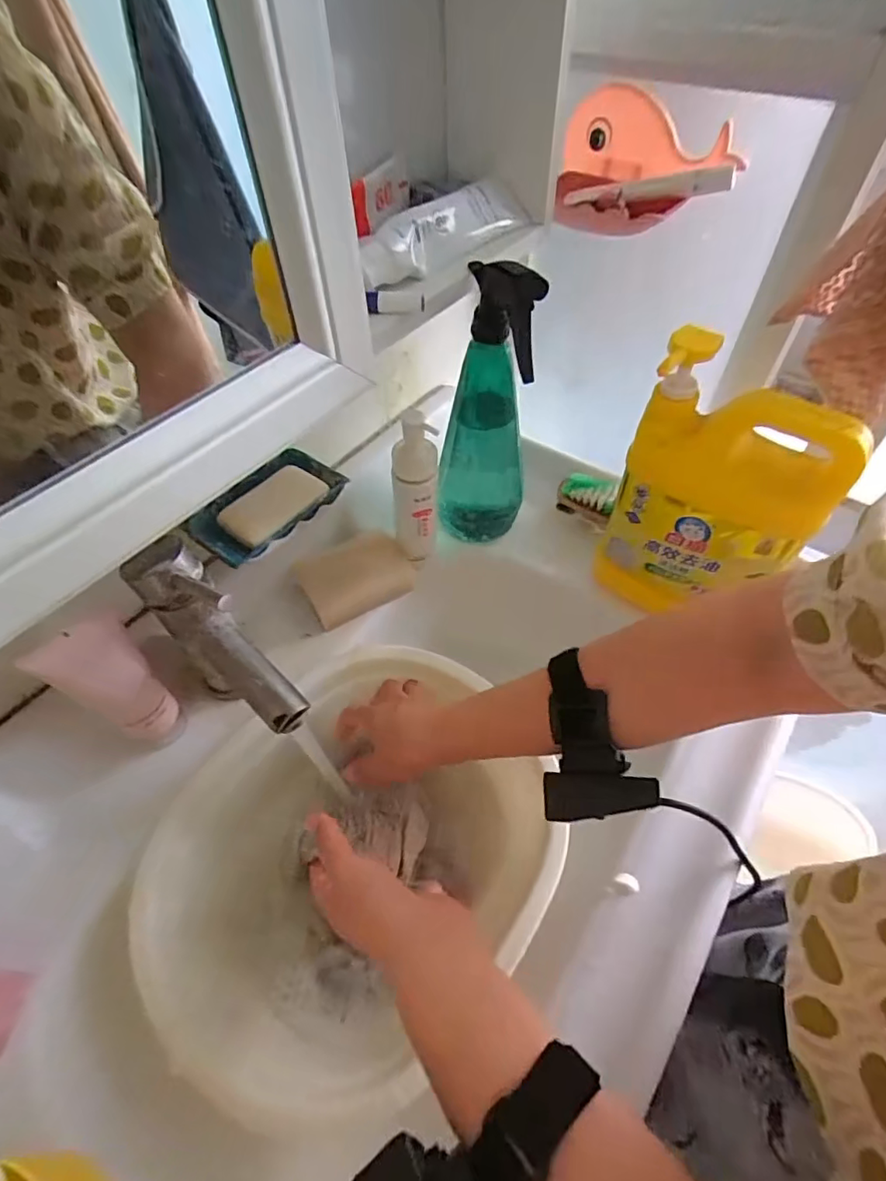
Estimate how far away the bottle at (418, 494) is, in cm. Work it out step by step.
Opposite edges: (415, 408), (415, 561)
Real span: about 14.0 cm
Apparent span = 561 - 408 = 153 px
Focal length: about 540 px
Distance = focal length * real span / apparent span = 540 * 14.0 / 153 = 49.4 cm
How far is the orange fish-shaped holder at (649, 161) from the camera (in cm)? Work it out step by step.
Opposite edges: (561, 166), (746, 166)
Real span: about 15.7 cm
Apparent span = 746 - 561 = 185 px
Distance = focal length * real span / apparent span = 540 * 15.7 / 185 = 45.8 cm
